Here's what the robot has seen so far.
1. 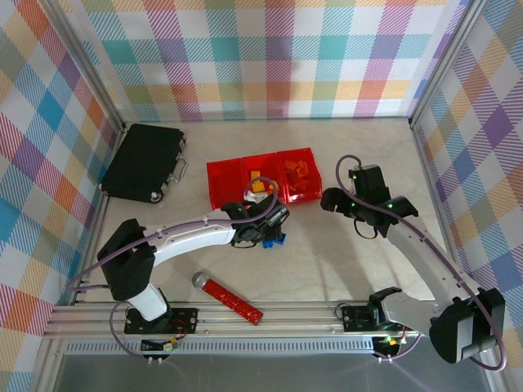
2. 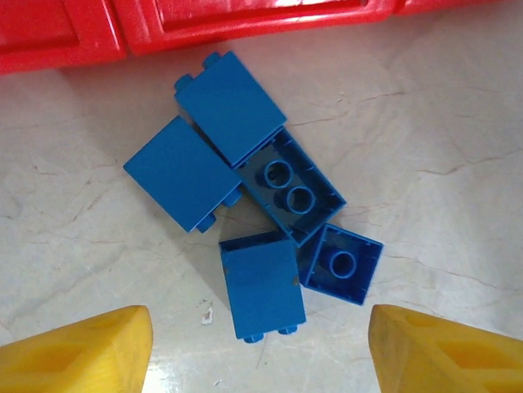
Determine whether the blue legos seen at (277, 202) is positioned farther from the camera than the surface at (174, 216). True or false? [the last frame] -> true
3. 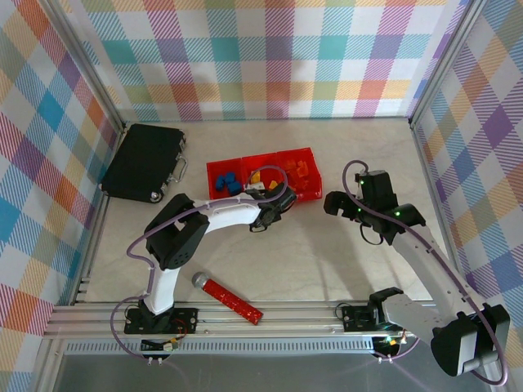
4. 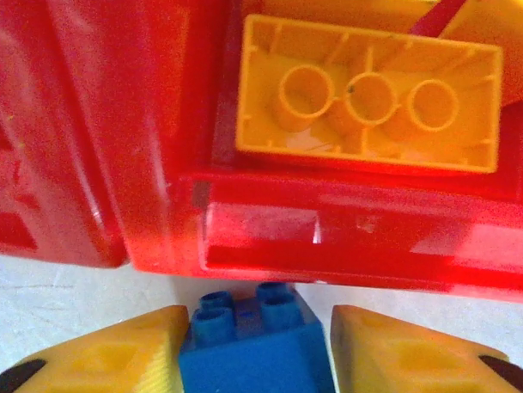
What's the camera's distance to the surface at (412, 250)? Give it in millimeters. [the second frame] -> roughly 191 mm
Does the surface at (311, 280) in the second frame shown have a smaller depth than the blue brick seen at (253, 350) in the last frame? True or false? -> false
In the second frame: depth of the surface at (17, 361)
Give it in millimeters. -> roughly 63 mm
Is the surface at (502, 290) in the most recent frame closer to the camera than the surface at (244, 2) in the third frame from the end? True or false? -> true
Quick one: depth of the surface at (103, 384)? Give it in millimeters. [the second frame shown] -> roughly 66 mm
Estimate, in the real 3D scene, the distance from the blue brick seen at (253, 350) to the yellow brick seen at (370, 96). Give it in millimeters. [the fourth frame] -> roughly 64 mm
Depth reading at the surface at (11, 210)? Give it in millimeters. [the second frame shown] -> roughly 157 mm
